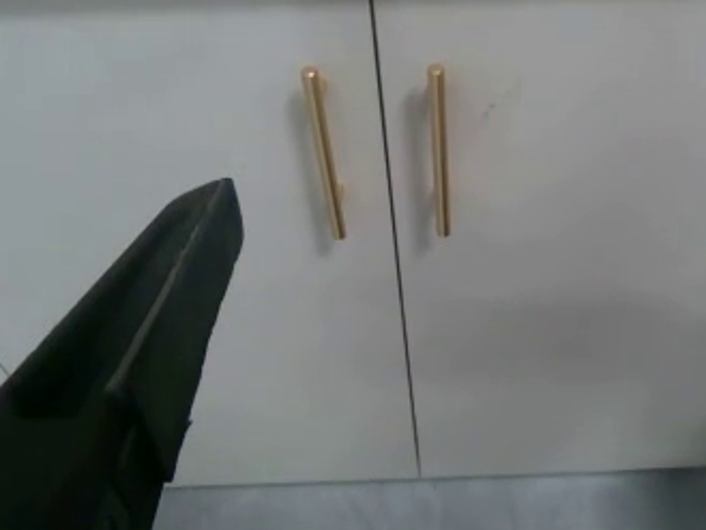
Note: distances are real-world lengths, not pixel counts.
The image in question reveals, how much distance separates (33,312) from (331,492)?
1.491 feet

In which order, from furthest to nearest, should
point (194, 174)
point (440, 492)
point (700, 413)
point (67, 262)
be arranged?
1. point (440, 492)
2. point (700, 413)
3. point (67, 262)
4. point (194, 174)

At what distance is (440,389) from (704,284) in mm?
268

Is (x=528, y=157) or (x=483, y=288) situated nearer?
(x=528, y=157)

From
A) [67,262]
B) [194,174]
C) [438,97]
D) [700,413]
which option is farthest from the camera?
[700,413]

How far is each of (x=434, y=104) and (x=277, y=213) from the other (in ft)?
0.516

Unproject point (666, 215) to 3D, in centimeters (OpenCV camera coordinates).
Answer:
(23.7, -3.7, 50.3)

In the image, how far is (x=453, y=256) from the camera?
1.808ft

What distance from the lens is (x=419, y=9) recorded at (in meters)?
0.399

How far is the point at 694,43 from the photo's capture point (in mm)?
398

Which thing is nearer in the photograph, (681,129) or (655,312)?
(681,129)

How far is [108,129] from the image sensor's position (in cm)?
48.9

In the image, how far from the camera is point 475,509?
895 mm

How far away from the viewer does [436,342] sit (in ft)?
2.077

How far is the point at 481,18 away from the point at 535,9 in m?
0.032

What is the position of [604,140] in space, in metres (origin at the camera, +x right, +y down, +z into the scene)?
(0.171, -0.085, 0.457)

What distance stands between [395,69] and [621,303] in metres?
0.297

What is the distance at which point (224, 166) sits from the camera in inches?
19.72

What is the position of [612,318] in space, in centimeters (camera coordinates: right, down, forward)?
(22.9, 4.8, 59.7)

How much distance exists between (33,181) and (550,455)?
581 millimetres

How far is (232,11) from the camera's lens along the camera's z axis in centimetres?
41.4

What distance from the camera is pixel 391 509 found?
0.909 m
